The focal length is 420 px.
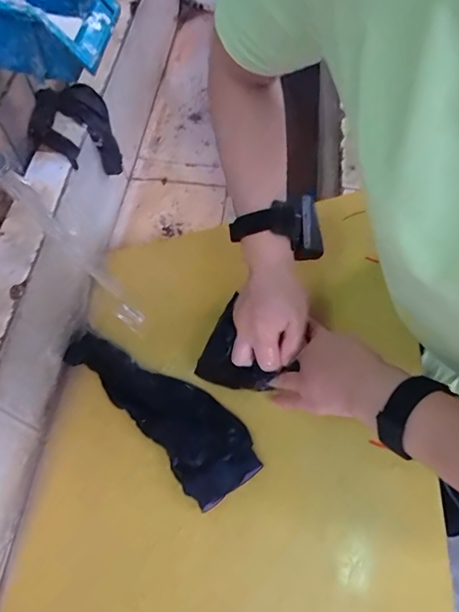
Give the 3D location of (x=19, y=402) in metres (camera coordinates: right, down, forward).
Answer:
(-0.260, 0.120, 0.520)

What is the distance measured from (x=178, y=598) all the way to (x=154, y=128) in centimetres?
86.9

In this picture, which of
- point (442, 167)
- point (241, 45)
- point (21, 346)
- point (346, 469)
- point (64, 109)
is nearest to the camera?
point (442, 167)

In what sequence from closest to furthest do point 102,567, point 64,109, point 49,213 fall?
point 102,567, point 49,213, point 64,109

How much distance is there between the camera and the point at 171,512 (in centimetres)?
46.0

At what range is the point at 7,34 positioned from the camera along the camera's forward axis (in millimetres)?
447

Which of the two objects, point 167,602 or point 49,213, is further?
point 49,213

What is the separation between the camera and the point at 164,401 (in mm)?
532

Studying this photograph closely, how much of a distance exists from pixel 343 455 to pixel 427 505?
84 millimetres

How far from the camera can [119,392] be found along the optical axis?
56.0 cm

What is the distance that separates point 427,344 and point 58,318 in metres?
0.486

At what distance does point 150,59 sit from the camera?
0.993 metres

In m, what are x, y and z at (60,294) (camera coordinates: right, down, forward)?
(-0.243, -0.015, 0.608)

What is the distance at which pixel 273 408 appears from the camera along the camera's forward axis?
18.15 inches

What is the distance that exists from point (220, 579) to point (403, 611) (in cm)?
17.0

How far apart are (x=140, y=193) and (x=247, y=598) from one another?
0.701 meters

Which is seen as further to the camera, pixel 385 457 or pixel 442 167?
pixel 385 457

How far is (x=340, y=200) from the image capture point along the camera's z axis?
1.918 ft

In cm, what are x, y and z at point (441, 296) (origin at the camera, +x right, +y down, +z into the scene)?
(13.3, -0.6, 25.9)

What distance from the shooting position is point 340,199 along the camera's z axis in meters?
0.586

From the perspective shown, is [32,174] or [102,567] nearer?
[102,567]

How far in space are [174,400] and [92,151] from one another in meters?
0.417

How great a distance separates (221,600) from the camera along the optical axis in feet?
1.291
